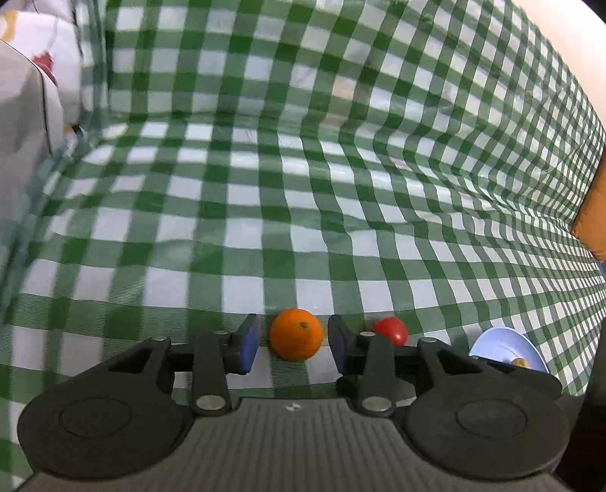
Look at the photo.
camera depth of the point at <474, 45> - 0.309 metres.
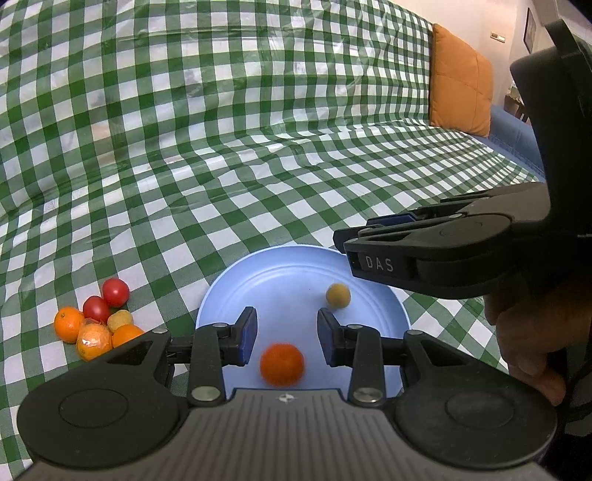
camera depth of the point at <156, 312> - 0.260 metres.
